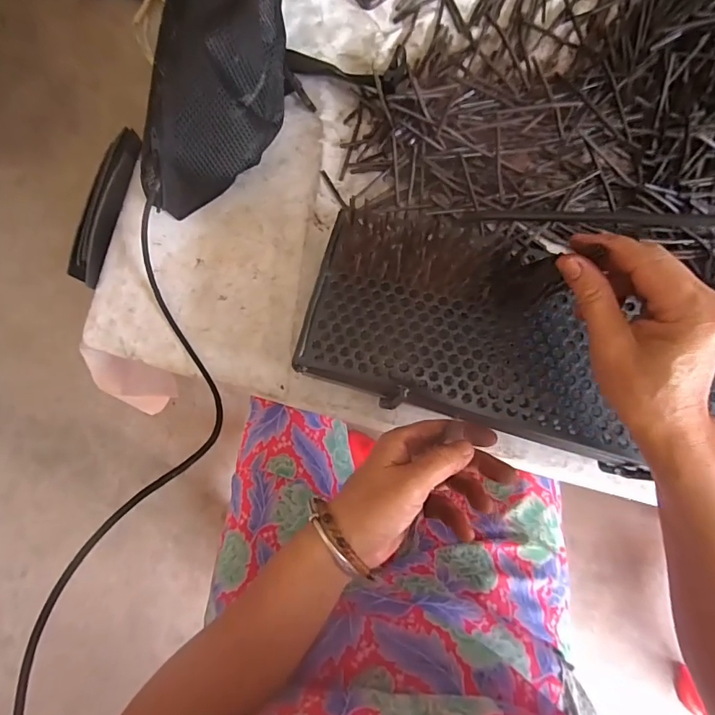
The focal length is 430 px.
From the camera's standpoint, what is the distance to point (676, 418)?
0.267 metres

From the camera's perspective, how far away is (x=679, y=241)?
0.440 meters

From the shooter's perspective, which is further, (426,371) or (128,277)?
(128,277)

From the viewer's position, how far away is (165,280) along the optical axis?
417 millimetres

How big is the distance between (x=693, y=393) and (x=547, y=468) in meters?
0.188

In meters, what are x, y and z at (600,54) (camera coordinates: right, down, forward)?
(0.249, -0.316, 0.462)

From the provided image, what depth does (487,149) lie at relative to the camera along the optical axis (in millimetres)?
438

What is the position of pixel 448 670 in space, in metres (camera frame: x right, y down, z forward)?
(0.063, 0.225, 0.331)

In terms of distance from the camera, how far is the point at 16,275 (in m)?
0.995

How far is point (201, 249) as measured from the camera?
427 mm

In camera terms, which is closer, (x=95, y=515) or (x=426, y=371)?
(x=426, y=371)

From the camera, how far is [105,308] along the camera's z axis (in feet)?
1.352

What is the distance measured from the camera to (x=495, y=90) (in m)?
0.456

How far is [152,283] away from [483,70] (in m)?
0.408

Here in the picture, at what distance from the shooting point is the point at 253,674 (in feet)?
0.932

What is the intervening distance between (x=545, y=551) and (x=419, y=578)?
0.438 feet

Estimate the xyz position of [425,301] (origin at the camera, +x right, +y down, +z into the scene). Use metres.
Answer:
(0.052, -0.046, 0.352)

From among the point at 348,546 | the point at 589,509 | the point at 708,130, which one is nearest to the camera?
the point at 348,546

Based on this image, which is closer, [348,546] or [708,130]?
[348,546]

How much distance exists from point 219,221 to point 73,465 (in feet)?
2.799

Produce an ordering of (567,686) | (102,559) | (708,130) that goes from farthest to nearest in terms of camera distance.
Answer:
(102,559) > (708,130) > (567,686)

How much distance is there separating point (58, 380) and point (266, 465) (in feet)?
2.807

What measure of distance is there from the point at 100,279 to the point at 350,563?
35.8 cm
